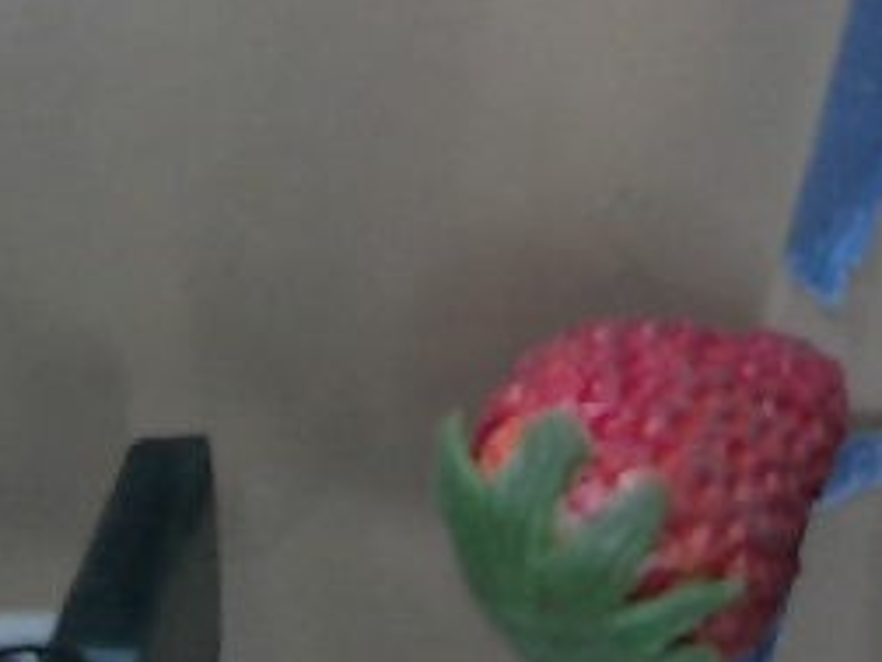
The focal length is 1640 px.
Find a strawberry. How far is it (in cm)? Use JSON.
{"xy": [628, 495], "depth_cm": 13.5}
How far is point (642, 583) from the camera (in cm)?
13.6
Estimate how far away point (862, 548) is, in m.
0.170
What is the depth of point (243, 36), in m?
0.147
